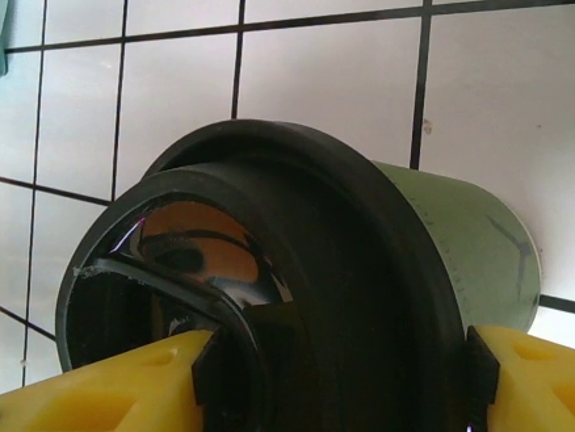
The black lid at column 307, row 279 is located 2.6cm from the end effector's fingertips.
